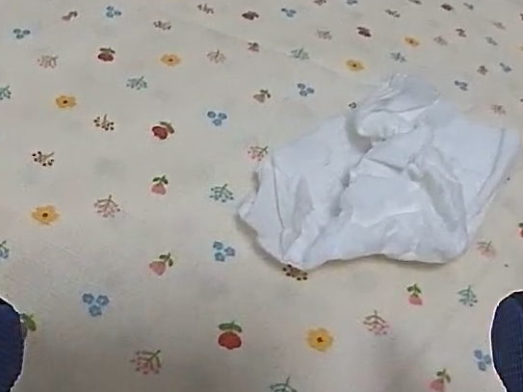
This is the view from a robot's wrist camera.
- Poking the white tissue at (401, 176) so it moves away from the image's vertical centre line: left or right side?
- Left.
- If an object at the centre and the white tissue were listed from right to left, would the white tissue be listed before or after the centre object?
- Before.
